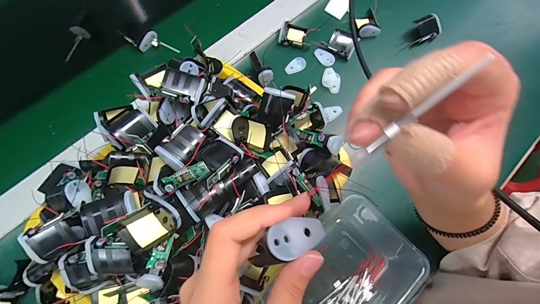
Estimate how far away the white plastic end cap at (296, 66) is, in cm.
42.4
